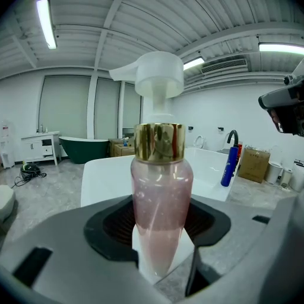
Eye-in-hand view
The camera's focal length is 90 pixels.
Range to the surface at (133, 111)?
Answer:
11.0 feet.
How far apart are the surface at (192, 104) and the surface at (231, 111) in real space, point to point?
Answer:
5.2 feet.
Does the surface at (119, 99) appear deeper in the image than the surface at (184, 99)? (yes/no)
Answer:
No.
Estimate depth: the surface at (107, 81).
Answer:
8.3 feet.
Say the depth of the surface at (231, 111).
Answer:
7.0 feet.
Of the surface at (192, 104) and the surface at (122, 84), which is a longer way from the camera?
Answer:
The surface at (192, 104).
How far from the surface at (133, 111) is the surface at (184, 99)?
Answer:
7.6 feet.
